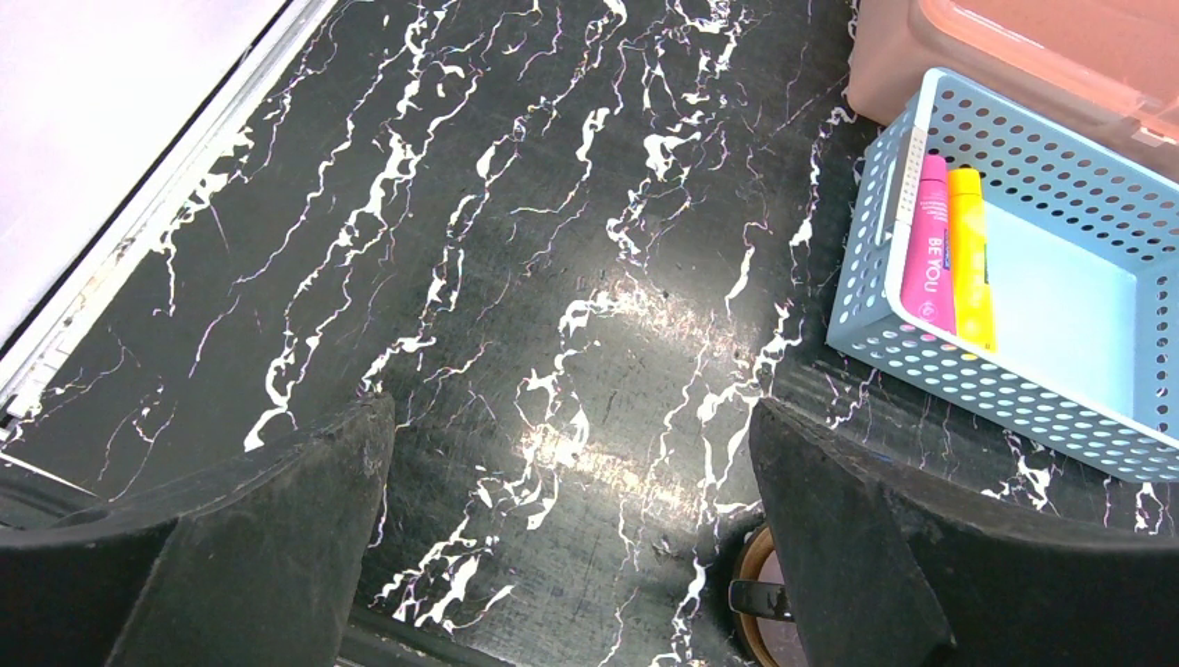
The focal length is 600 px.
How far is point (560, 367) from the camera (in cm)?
38.5
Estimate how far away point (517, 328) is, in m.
0.386
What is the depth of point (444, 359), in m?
0.371
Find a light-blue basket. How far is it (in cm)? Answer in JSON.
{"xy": [1094, 188], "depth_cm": 45.9}
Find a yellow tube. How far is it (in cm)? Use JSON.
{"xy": [968, 216], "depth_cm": 45.6}
